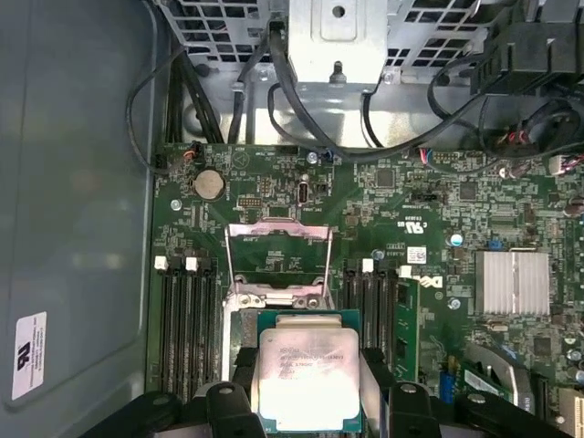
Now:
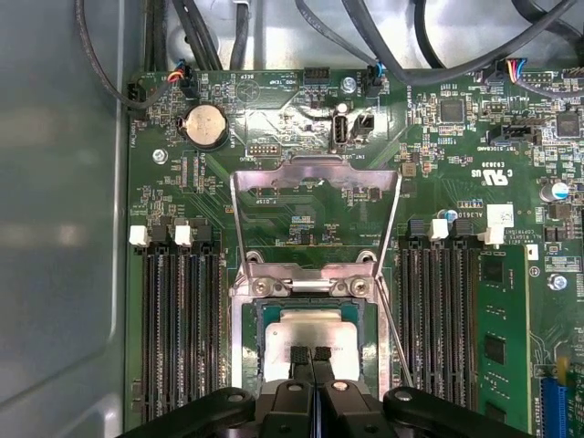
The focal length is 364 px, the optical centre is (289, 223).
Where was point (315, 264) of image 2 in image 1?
[283, 285]
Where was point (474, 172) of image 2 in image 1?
[399, 223]
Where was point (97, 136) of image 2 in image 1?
[134, 194]
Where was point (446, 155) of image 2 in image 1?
[380, 210]
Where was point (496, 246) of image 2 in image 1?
[404, 279]
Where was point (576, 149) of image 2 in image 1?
[472, 209]
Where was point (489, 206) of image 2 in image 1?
[409, 248]
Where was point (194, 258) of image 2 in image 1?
[198, 279]
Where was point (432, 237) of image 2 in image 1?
[363, 271]
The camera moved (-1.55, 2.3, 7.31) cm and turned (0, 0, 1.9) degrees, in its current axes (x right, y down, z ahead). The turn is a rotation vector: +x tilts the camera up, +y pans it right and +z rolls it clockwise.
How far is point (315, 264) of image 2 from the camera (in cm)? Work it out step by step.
Same point in image 1: (283, 285)
Lens distortion: small
With the camera's turn undone = (283, 285) rotated by (0, 0, -1.9) degrees = (285, 285)
Disparity in x = 285 - 315 = -30 px
Pixels from centre = 285 - 289 = -4 px
Depth = (focal length * move right - pixels from centre * move ahead) / disparity = (364 * (-1.55) - (-4) * 7.31) / (-30) = (-564.2 - (-29.24)) / (-30) = -534.96 / (-30) = 17.8 cm
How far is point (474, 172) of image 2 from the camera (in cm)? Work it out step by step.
Same point in image 1: (399, 223)
Lens distortion: small
With the camera's turn undone = (399, 223) rotated by (0, 0, -1.9) degrees = (399, 219)
Disparity in x = 399 - 474 = -75 px
Pixels from centre = 399 - 289 = 110 px
Depth = (focal length * move right - pixels from centre * move ahead) / disparity = (364 * (-1.55) - 110 * 7.31) / (-75) = (-564.2 - 804.1) / (-75) = -1368.3 / (-75) = 18.2 cm
